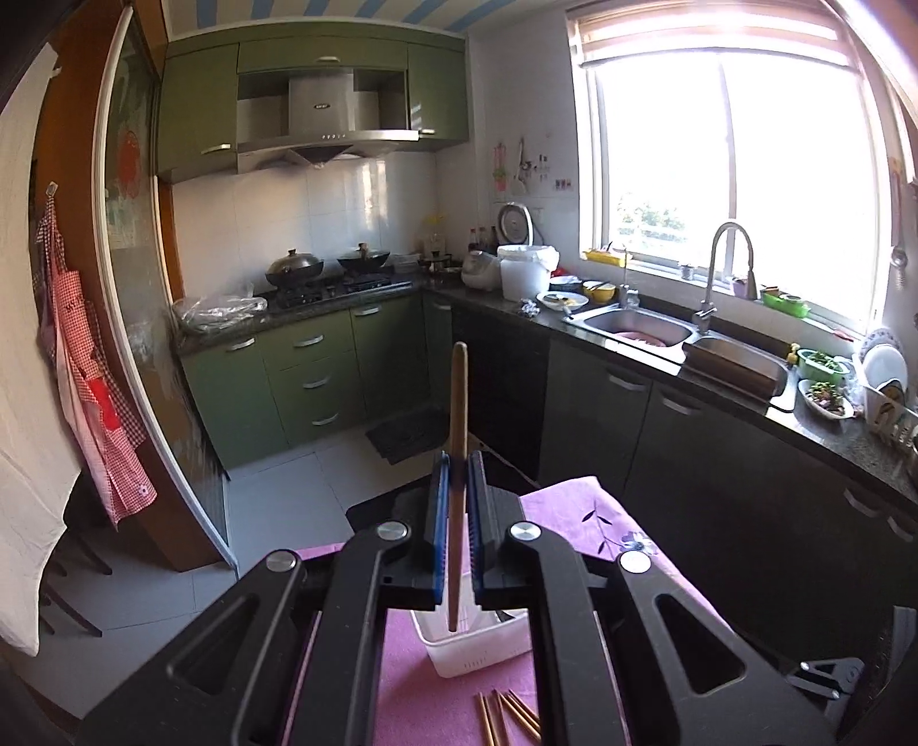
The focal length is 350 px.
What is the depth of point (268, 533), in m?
1.304
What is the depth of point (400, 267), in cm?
214.1
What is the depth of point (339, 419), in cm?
184.3
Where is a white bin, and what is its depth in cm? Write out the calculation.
Pixel: (527, 268)
Edge pixels: (501, 272), (551, 272)
Span in pixels = 551 - 501 = 50 px
Physical span ~ 20.5 cm
Depth = focal length * physical span / span in pixels = 350 * 20.5 / 50 = 143.5 cm
